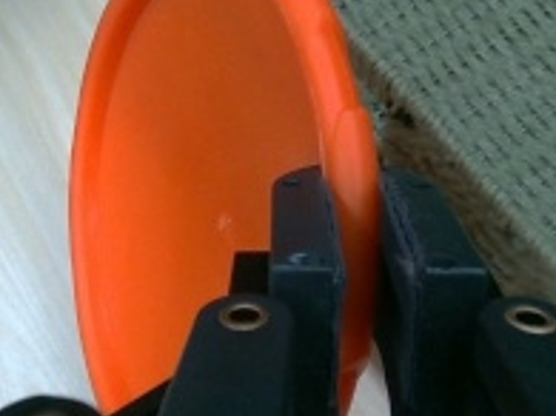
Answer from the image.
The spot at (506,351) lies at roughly 6.4 cm from the camera.
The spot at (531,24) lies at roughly 35.1 cm from the camera.
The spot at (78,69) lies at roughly 36.1 cm from the camera.
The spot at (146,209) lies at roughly 22.5 cm from the camera.
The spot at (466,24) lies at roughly 35.3 cm from the camera.
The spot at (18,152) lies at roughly 34.5 cm from the camera.
